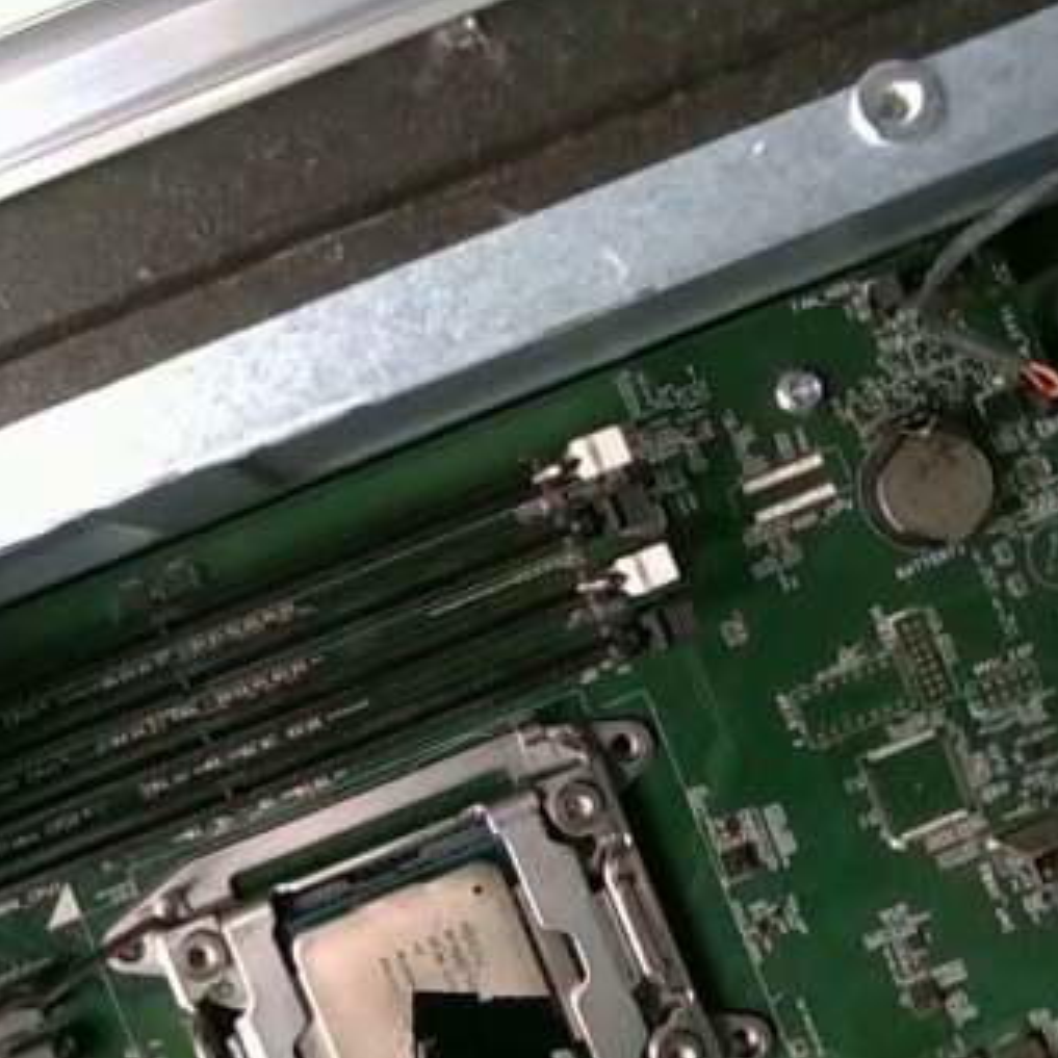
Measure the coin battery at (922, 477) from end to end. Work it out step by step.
Actual span ≈ 2.2 cm
Endpoints: (884, 439), (976, 531)
Span in the image = √((976 - 884)² + (531 - 439)²) = 130 px
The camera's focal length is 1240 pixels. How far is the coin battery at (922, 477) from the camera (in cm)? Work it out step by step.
Depth = focal length · actual span / span in the image = 1240 · 2.2 / 130 = 21.0 cm
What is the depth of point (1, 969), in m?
0.217
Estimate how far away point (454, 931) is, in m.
0.209
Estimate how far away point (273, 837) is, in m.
0.216
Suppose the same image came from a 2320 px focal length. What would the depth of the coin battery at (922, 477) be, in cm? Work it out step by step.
Depth = focal length · actual span / span in the image = 2320 · 2.2 / 130 = 39.3 cm
